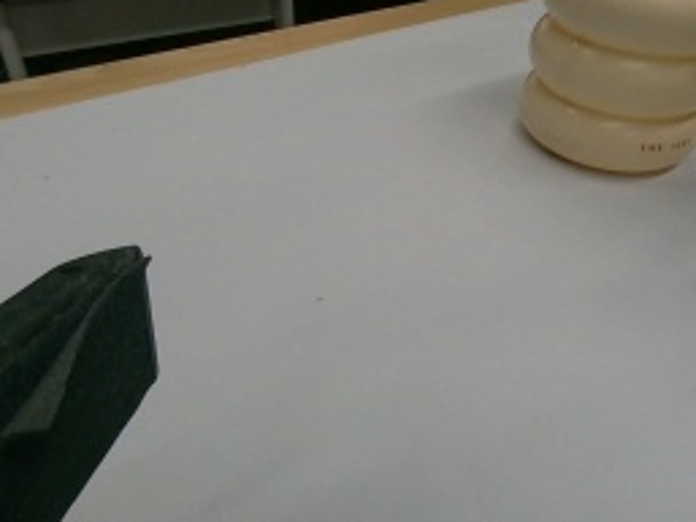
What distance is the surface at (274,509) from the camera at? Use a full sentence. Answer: The image puts the surface at (274,509) at a depth of 170 millimetres.
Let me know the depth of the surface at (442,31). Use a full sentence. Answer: In camera coordinates, the surface at (442,31) has a depth of 469 millimetres.
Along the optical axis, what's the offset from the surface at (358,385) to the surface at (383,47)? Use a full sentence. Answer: The surface at (383,47) is farther from the camera than the surface at (358,385) by 237 millimetres.
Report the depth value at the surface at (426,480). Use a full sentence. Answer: The distance from the camera to the surface at (426,480) is 177 millimetres.
